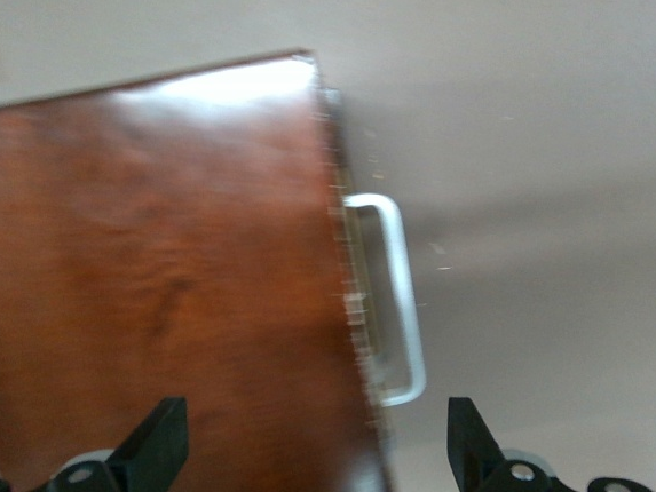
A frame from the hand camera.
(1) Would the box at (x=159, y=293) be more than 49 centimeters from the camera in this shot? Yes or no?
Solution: no
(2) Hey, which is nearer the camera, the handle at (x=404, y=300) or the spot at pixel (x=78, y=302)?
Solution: the spot at pixel (x=78, y=302)
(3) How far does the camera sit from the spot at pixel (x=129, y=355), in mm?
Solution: 280 millimeters
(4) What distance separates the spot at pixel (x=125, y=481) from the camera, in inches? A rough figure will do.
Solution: 5 inches
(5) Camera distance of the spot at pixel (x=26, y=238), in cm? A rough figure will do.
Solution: 26 centimeters
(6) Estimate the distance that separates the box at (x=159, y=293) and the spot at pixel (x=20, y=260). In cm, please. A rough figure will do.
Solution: 8 centimeters
